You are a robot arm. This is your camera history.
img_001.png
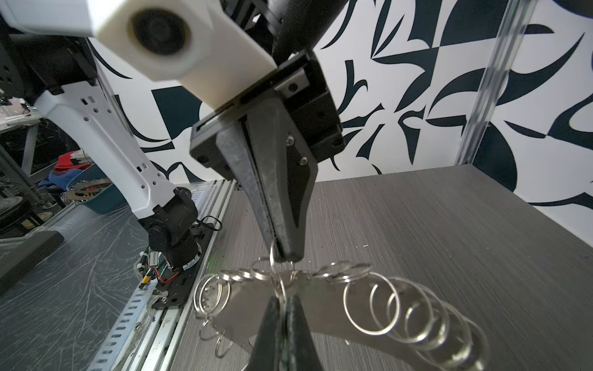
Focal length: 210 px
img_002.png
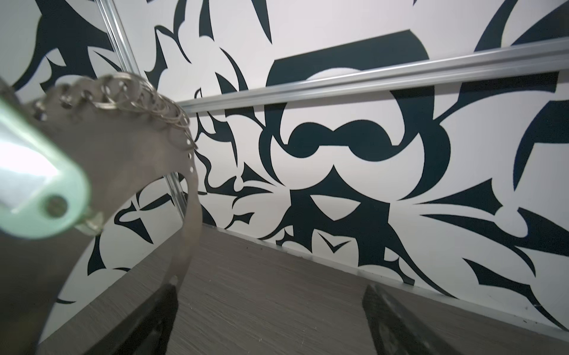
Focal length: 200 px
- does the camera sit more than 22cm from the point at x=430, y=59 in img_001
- yes
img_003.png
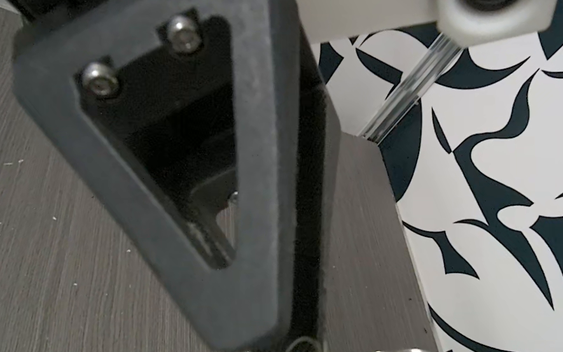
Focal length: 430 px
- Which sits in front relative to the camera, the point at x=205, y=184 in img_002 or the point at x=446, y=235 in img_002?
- I'd say the point at x=446, y=235 in img_002.
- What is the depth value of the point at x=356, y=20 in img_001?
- 48.7cm.
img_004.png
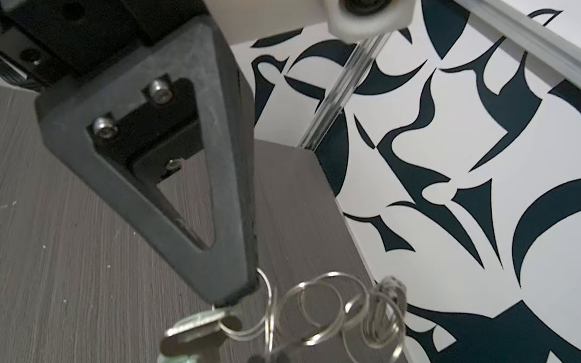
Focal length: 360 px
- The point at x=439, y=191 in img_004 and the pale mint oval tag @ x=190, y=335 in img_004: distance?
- Roughly 55.6cm.
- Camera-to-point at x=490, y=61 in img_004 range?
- It's roughly 54.4cm from the lens.
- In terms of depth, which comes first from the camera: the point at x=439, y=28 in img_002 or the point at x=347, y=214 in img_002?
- The point at x=439, y=28 in img_002 is closer to the camera.
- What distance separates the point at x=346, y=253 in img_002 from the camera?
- Estimated at 51.9cm.
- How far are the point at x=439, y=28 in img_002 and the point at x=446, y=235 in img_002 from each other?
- My estimate is 33.7cm.
